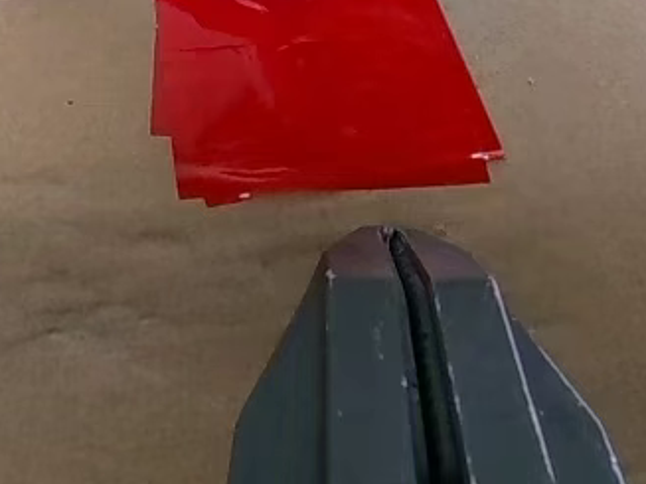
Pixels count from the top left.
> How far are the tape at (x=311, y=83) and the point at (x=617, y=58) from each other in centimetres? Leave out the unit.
5.3
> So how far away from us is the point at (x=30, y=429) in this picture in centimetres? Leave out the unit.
9.0
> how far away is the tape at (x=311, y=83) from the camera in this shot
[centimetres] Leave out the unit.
12.0
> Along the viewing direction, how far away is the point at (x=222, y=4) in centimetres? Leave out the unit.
12.8
